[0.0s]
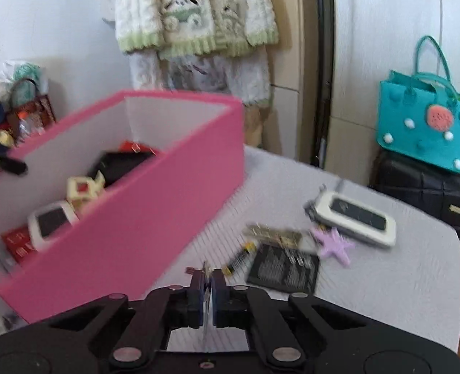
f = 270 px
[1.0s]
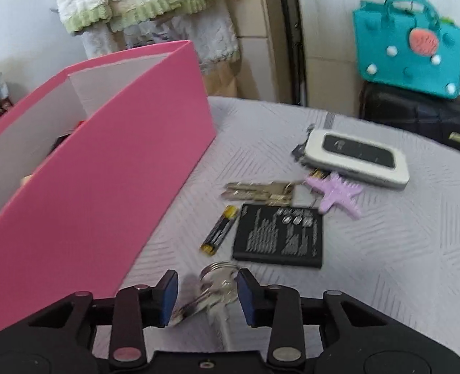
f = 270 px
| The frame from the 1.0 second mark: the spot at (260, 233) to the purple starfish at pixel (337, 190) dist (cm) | 7 |
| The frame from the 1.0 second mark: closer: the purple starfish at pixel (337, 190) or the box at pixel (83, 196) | box |
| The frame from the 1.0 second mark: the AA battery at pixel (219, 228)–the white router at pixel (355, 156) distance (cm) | 14 |
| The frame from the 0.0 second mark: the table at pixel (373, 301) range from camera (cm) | 21 |
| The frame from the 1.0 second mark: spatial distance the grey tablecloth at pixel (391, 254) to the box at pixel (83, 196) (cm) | 21 |
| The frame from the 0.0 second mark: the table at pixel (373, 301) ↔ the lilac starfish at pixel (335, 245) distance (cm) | 7 |
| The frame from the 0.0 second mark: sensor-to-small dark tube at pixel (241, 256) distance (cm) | 25 |
